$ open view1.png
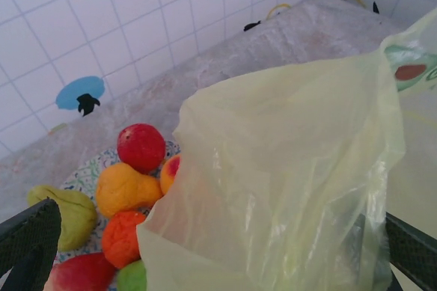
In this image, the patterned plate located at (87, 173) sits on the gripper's left.
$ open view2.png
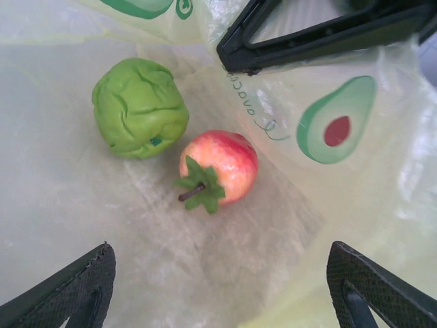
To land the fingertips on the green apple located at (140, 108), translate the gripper 0.053 m left, 0.025 m up and 0.104 m forward.
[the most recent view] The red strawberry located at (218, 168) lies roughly 0.092 m from the fingertips.
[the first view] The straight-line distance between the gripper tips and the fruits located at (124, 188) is 0.265 m.
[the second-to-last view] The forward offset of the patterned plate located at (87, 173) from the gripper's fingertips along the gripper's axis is 0.271 m.
